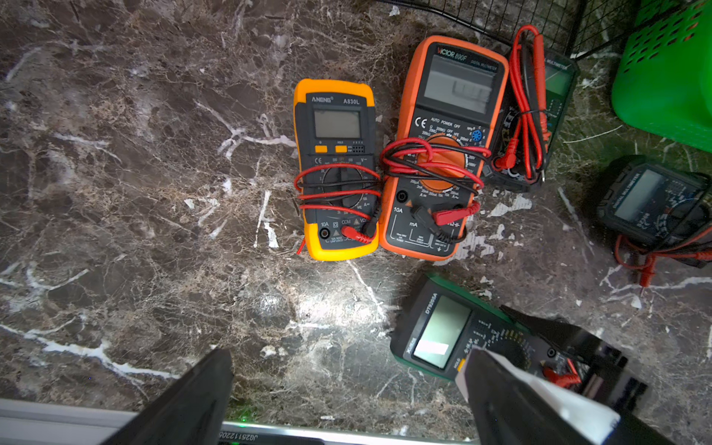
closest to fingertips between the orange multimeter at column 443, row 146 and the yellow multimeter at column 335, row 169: The yellow multimeter.
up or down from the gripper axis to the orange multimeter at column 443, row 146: Up.
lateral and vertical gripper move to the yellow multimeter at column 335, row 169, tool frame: 10 mm to the left, 31 mm up.
